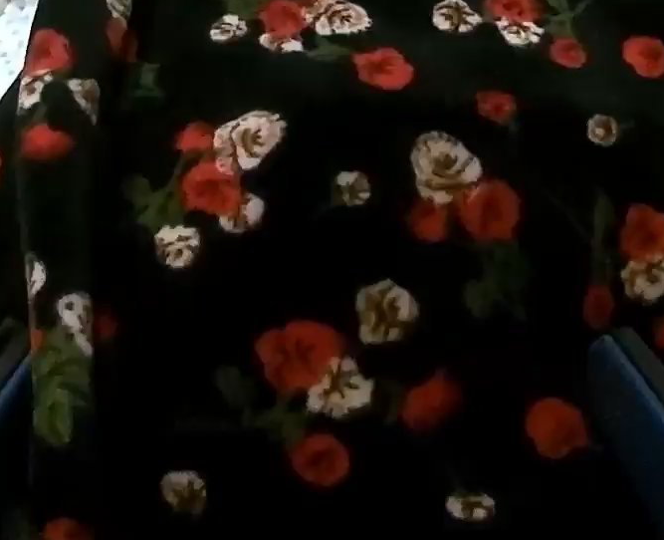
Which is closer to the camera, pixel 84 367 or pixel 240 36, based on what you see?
pixel 84 367

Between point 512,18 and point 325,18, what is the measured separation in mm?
46

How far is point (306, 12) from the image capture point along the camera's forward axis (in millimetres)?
137

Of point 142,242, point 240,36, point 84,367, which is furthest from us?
point 240,36

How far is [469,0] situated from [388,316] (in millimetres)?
83

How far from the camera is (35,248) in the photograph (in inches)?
3.74

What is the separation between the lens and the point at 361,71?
12.9 cm

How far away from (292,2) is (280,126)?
38mm

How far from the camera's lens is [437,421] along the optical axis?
0.101 metres

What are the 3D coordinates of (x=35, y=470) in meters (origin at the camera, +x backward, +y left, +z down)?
(-0.088, 0.047, 0.035)

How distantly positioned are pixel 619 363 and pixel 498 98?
0.206 ft

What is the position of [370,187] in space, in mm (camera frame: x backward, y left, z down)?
(-117, -8, -16)

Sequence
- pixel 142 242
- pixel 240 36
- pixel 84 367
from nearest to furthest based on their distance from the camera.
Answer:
pixel 84 367
pixel 142 242
pixel 240 36

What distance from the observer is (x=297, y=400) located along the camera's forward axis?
103mm

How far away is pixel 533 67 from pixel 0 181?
119mm

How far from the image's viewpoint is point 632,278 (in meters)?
0.108

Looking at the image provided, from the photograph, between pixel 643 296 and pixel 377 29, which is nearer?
pixel 643 296

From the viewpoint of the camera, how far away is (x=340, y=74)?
0.129m

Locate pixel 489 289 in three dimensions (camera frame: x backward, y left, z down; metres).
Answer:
(-0.109, -0.029, 0.004)

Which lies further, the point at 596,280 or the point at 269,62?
the point at 269,62

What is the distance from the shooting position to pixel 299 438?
100 millimetres

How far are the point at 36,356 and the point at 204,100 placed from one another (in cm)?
6.7

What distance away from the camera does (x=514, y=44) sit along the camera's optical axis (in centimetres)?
13.1
